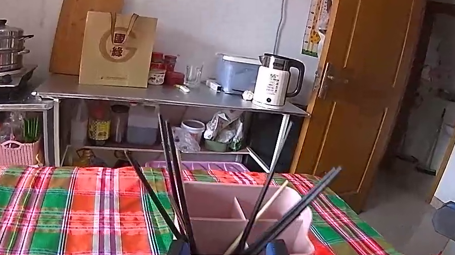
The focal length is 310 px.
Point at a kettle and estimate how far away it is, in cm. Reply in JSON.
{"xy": [271, 92], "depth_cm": 132.5}
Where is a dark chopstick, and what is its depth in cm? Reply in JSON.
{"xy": [282, 224], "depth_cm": 28.8}
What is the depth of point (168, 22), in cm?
144.7
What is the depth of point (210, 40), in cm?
156.3
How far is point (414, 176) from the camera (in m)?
3.306
